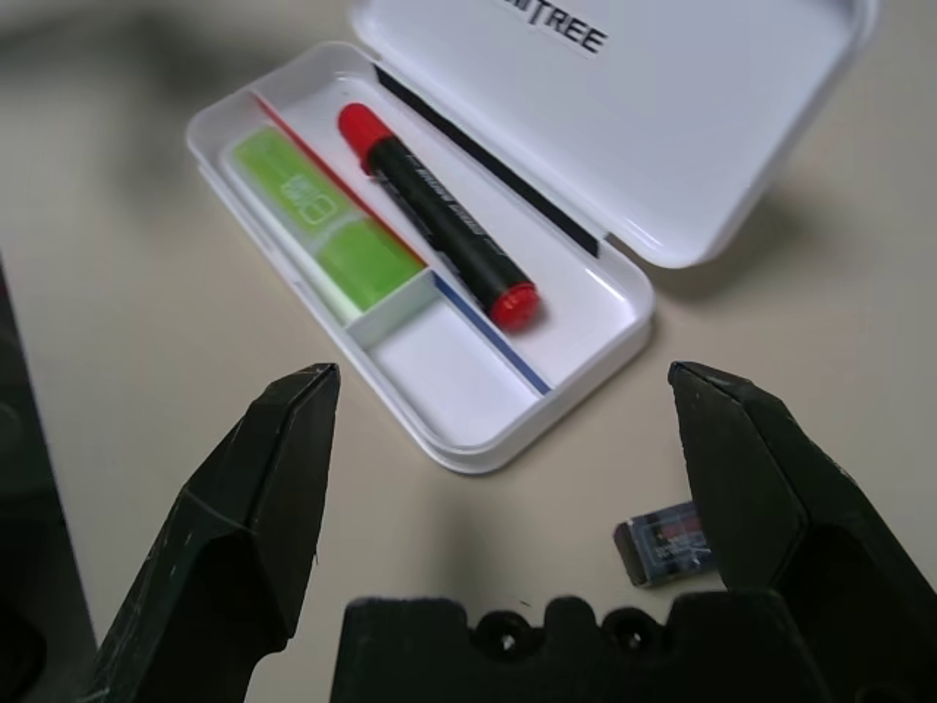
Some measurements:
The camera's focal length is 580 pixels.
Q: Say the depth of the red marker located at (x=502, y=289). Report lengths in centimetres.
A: Close to 18.0 cm.
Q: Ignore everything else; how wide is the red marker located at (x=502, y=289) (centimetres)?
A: I'd estimate 1.6 cm.
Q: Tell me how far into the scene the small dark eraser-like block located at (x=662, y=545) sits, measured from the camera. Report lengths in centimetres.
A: Estimated at 14.1 cm.
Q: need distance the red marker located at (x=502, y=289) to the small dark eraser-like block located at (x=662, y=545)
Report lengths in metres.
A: Around 0.086 m, point to point.
